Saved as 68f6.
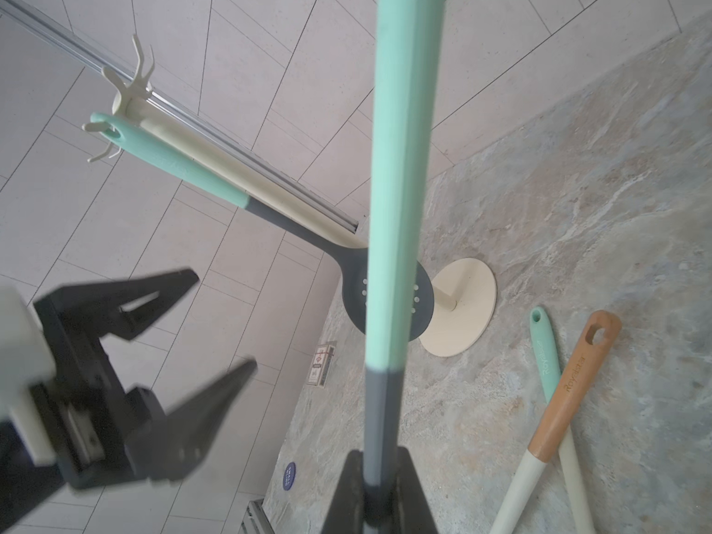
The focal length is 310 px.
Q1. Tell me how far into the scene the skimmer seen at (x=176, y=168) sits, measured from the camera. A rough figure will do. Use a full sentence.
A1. Seen from the camera, the skimmer seen at (x=176, y=168) lies at a depth of 27 centimeters.

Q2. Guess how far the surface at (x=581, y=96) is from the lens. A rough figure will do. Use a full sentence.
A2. The distance between the lens and the surface at (x=581, y=96) is 40 centimeters.

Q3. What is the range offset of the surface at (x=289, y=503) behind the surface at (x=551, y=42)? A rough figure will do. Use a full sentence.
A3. From the viewpoint, the surface at (x=289, y=503) is farther than the surface at (x=551, y=42) by approximately 22 centimeters.

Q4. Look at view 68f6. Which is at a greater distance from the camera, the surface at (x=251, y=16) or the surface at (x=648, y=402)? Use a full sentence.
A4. Seen from the camera, of the surface at (x=251, y=16) and the surface at (x=648, y=402) the further one is the surface at (x=251, y=16).

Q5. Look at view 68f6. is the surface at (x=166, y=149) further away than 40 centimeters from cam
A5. no

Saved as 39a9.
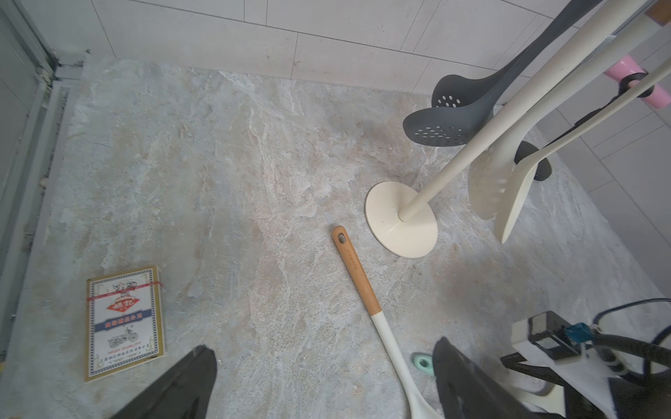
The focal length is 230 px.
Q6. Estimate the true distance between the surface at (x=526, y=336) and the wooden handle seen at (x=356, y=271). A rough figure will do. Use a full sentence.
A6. The surface at (x=526, y=336) and the wooden handle seen at (x=356, y=271) are 19 centimeters apart.

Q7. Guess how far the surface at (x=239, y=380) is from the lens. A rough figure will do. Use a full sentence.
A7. By my estimate, the surface at (x=239, y=380) is 24 centimeters from the camera.

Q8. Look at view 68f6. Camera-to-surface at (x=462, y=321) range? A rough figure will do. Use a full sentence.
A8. From the lens, the surface at (x=462, y=321) is about 41 centimeters away.

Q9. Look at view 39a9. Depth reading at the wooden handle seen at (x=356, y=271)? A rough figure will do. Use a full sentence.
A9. The distance between the camera and the wooden handle seen at (x=356, y=271) comes out to 32 centimeters.

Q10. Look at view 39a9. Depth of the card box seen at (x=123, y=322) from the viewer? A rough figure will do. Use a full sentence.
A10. The z-distance from the camera to the card box seen at (x=123, y=322) is 23 centimeters.

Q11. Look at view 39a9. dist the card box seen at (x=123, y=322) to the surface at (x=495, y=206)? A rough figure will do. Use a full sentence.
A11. The Euclidean distance from the card box seen at (x=123, y=322) to the surface at (x=495, y=206) measures 43 centimeters.

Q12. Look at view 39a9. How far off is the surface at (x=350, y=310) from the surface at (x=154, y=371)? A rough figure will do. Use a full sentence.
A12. A string stretched from the surface at (x=154, y=371) to the surface at (x=350, y=310) would measure 22 centimeters.

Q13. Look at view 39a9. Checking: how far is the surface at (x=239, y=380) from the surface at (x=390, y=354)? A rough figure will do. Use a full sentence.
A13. The surface at (x=239, y=380) and the surface at (x=390, y=354) are 18 centimeters apart.

